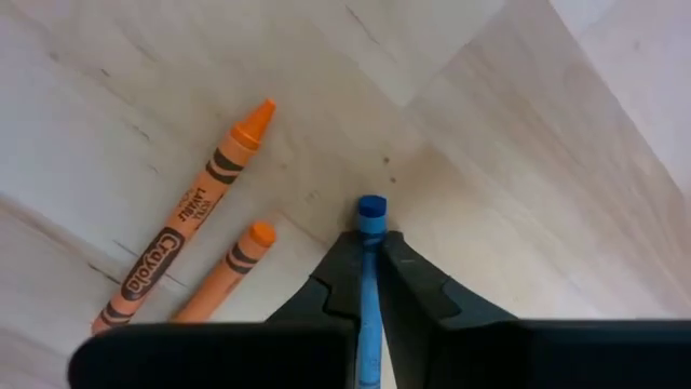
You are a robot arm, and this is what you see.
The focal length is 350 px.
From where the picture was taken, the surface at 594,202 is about 110 mm away.
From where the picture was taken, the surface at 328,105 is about 92 mm away.
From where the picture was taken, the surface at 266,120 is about 87 mm away.
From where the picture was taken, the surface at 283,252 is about 107 mm away.
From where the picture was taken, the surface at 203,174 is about 90 mm away.
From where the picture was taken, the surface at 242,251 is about 99 mm away.
